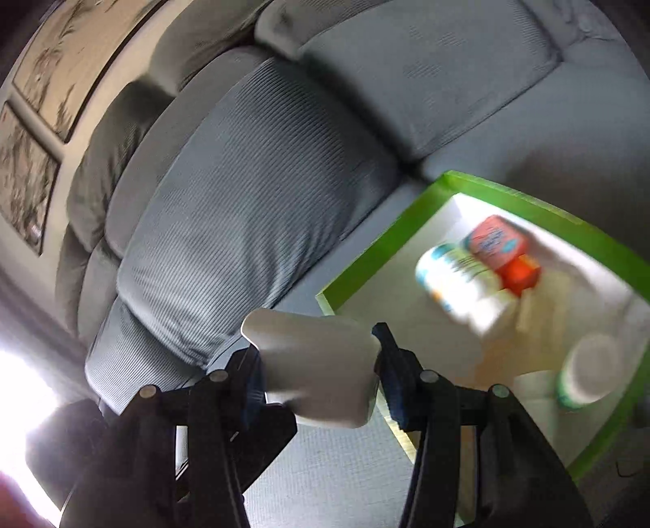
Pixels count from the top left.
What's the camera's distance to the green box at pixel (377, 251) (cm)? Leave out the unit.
25.9

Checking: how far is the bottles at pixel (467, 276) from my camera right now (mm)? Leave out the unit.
181

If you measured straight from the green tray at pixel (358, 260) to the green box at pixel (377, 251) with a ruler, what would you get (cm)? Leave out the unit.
2.4

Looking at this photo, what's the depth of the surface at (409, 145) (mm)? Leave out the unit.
410

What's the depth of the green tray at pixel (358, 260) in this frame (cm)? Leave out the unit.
25.5

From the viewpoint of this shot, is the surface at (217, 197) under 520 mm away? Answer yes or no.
Yes.

